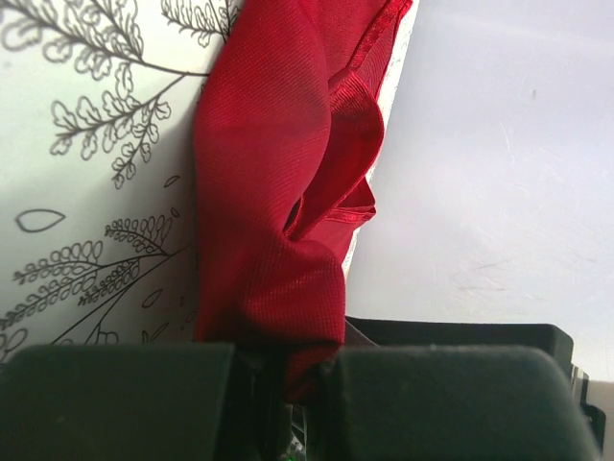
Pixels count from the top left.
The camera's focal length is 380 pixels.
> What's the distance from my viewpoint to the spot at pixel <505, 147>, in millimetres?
474 mm or so.
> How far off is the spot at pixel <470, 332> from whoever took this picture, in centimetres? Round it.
Its depth is about 15 cm.
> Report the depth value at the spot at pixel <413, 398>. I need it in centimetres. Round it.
Close to 3 cm.
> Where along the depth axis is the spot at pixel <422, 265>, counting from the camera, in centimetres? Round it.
About 61 cm from the camera.
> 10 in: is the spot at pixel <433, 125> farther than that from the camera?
Yes.
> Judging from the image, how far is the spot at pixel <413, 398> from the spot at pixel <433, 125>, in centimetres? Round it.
Around 51 cm.
